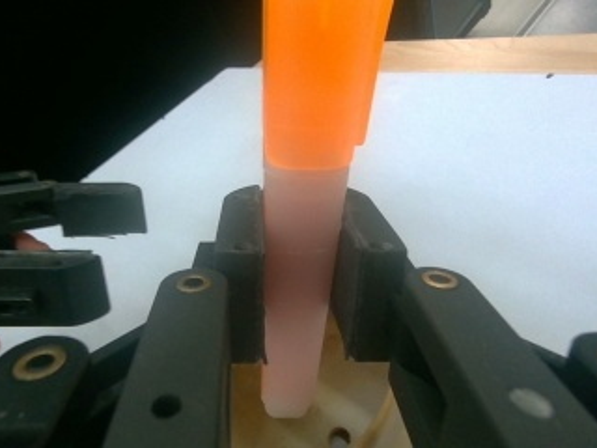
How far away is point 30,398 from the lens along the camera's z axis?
48mm

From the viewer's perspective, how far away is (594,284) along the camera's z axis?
0.646ft

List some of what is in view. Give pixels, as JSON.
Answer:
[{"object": "orange-capped highlighter", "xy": [308, 168]}]

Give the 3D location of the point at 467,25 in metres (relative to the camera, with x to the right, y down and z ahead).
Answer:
(0.667, -0.792, 1.665)

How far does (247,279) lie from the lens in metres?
0.077

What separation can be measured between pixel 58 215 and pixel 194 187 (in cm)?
19.7

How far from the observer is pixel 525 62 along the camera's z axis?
1.230 feet

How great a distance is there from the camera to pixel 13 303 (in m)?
0.115

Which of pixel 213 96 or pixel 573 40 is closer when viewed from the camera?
pixel 573 40

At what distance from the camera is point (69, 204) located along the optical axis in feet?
0.570

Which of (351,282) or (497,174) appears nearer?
(351,282)

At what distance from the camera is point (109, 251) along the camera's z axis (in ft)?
1.118

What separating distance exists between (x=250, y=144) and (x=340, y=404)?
27.2 cm

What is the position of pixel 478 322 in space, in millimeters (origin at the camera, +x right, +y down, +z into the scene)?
(28, 15, 65)

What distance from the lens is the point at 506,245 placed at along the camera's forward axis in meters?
0.226

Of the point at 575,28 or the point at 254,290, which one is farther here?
the point at 575,28

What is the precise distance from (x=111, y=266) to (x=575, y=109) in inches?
14.16

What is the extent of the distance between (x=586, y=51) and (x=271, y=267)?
1.286 feet
